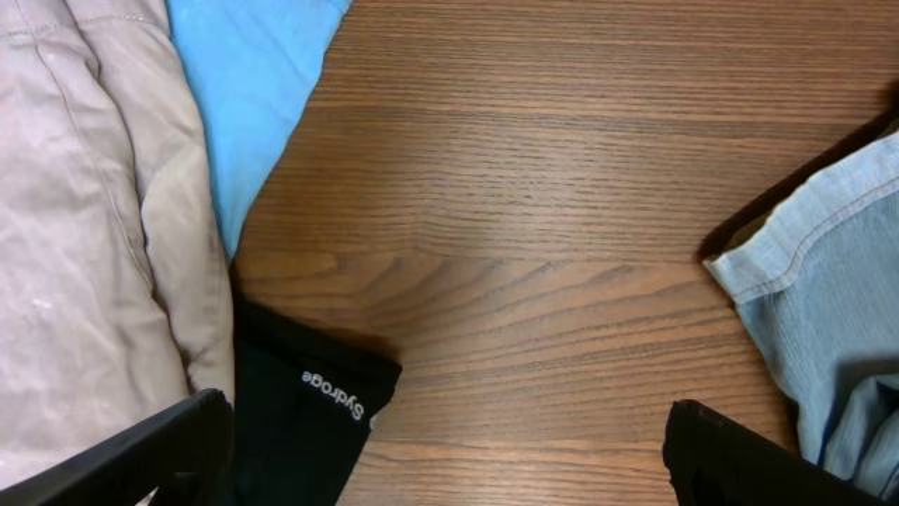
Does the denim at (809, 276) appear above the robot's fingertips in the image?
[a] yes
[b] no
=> [a] yes
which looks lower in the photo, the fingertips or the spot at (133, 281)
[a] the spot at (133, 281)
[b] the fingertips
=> [b] the fingertips
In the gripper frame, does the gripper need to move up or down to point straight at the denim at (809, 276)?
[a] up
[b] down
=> [b] down
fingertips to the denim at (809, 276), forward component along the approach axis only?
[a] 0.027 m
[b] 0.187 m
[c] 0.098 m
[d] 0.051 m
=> [b] 0.187 m
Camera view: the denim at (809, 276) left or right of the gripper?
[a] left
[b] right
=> [b] right
